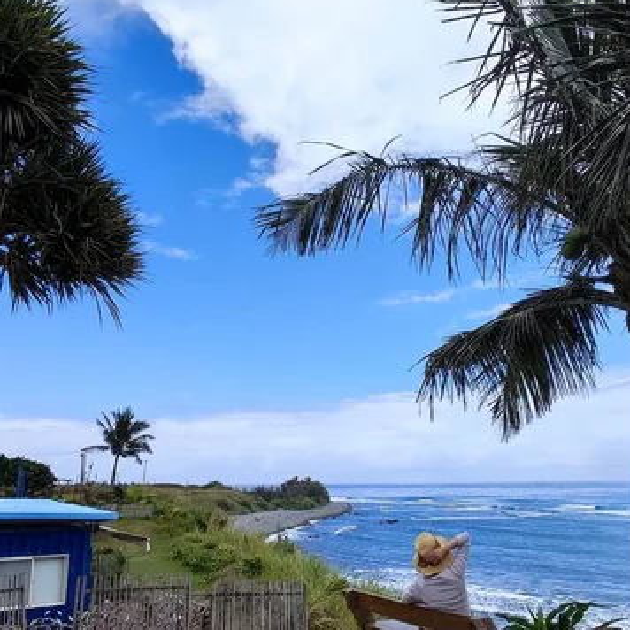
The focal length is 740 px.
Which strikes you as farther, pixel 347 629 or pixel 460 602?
pixel 347 629

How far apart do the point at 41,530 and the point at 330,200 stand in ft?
18.3

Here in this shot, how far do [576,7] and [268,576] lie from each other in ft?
40.7

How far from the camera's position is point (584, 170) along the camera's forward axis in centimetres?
438

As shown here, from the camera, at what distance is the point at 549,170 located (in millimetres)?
5011

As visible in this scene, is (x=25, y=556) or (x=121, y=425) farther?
(x=121, y=425)

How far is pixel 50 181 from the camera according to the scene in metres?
7.13

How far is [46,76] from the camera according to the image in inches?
275

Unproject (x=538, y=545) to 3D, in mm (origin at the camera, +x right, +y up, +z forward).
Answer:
(15205, -15697, 49036)

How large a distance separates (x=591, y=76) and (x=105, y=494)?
1377 inches

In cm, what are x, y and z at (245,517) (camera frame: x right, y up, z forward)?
(-552, -1612, 5801)

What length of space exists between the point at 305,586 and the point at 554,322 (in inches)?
156

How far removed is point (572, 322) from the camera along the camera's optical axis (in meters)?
6.88

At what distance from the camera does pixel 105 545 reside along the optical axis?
802 inches

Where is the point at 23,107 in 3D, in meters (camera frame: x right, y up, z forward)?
(-2.66, 1.90, 6.88)

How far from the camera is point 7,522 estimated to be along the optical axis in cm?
871

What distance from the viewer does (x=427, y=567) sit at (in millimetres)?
5531

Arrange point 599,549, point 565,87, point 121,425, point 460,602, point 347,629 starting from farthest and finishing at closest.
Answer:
point 121,425
point 599,549
point 347,629
point 460,602
point 565,87

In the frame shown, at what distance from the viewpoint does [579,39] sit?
15.3 feet

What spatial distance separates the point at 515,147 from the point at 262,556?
12871 millimetres

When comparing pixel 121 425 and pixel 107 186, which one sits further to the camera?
pixel 121 425

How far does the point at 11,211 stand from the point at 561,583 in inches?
1136

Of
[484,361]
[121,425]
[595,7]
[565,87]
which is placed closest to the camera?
[595,7]
